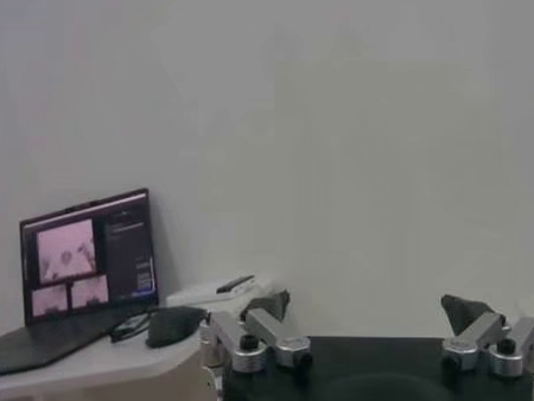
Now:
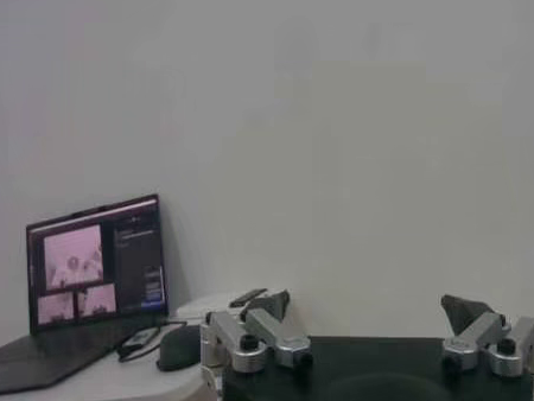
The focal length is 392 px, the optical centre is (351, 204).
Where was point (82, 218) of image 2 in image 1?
[74, 213]
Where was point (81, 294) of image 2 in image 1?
[74, 286]
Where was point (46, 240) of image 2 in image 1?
[40, 235]
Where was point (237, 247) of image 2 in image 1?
[225, 237]
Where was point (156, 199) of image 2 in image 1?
[145, 193]
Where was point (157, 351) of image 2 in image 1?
[146, 332]
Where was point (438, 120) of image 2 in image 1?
[412, 113]
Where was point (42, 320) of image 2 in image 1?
[36, 313]
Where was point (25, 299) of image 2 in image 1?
[19, 291]
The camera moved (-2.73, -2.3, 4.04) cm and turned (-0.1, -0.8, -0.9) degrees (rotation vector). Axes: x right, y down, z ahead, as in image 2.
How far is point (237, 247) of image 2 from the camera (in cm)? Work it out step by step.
In image 1: (225, 237)
Lens distortion: small
Corrected for the turn = (225, 237) rotated by (0.1, 0.8, 0.9) degrees = (231, 234)
Disparity in y = 234 - 247 = -13 px
Pixels from centre = 234 - 204 = 30 px
Depth = (focal length * move down - pixels from centre * move ahead) / disparity = (392 * (-2.3) - 30 * 4.04) / (-13) = (-901.6 - 121.2) / (-13) = -1022.8 / (-13) = 78.7 cm
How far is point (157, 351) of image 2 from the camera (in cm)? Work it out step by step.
In image 1: (146, 332)
Lens distortion: small
Corrected for the turn = (146, 332) rotated by (0.1, 0.8, 0.9) degrees = (151, 327)
Disparity in y = 327 - 351 = -24 px
Pixels from centre = 327 - 204 = 123 px
Depth = (focal length * move down - pixels from centre * move ahead) / disparity = (392 * (-2.3) - 123 * 4.04) / (-24) = (-901.6 - 496.92) / (-24) = -1398.52 / (-24) = 58.3 cm
